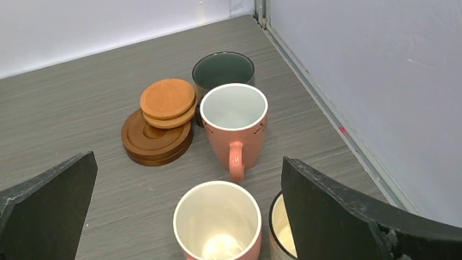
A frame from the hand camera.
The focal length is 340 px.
Based on the image, should the gripper go left or right to retreat from the dark green mug at 224,68?
(A) right
(B) left
B
moving the gripper 20 cm forward: do the fingertips end up past the pink mug at 217,216?
(A) No
(B) Yes
B
Which vertical direction in the frame gets the pink mug at 217,216 over to the dark green mug at 224,68?
(A) up
(B) down
A
